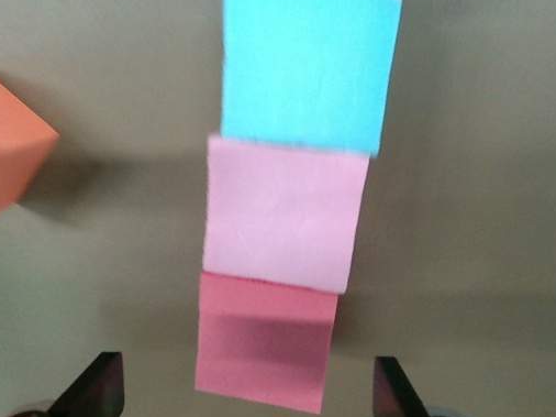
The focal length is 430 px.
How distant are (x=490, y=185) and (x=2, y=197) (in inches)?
10.34

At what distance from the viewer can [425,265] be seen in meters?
0.235

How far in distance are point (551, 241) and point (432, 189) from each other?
0.222 ft

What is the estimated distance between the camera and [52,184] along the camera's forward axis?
0.831ft

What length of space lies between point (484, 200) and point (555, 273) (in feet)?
0.188

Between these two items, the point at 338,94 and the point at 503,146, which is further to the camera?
the point at 503,146

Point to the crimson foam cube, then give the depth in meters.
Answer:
[266, 342], 0.193 meters

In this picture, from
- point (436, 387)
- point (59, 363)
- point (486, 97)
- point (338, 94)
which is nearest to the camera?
point (338, 94)

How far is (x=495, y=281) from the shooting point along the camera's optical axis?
0.761 feet

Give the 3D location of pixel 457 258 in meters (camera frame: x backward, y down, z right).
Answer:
(-0.231, 0.027, 0.098)

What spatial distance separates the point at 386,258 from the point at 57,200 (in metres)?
0.198

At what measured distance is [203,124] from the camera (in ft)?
0.745

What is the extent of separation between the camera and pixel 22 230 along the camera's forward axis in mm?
268

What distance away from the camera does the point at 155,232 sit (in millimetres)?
254

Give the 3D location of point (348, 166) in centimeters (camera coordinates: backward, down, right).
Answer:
(-16.1, -1.6, 2.7)

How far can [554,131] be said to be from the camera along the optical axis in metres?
0.203

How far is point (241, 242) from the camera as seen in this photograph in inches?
7.08

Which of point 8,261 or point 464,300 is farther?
point 8,261
